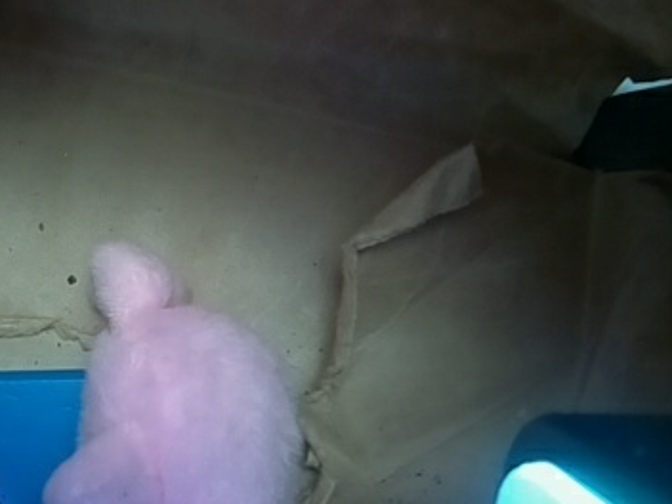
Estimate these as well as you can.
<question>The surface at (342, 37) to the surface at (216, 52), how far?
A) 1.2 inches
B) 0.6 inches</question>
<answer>A) 1.2 inches</answer>
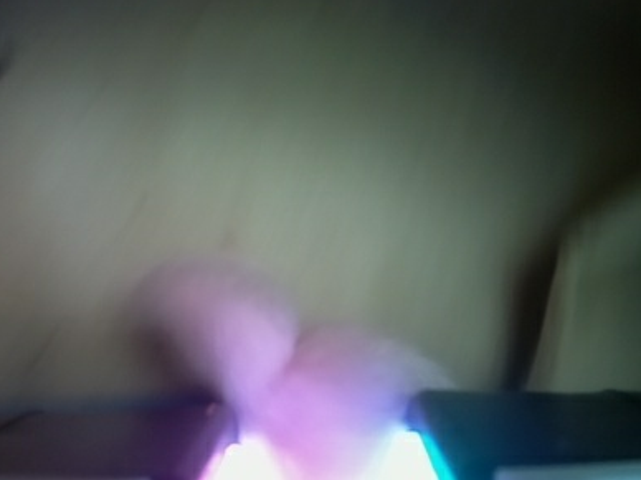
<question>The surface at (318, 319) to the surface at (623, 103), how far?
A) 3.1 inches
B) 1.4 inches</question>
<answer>A) 3.1 inches</answer>
